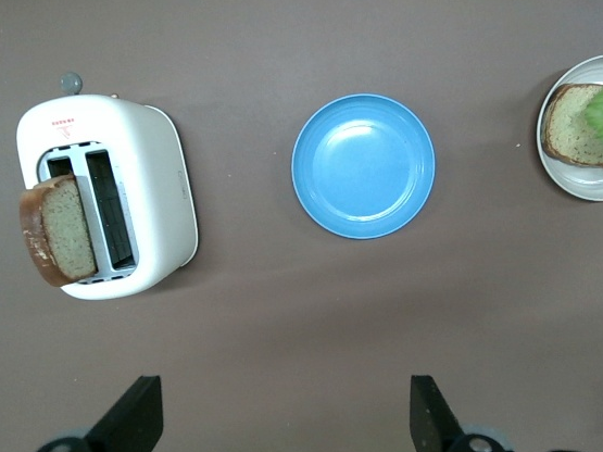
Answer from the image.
If the toaster were dragged vertically to the bottom of the photo, would the bottom-right quarter contain it?

No.

I want a half-size crop that excludes the toaster. Which half do I discard, left or right?

Left.

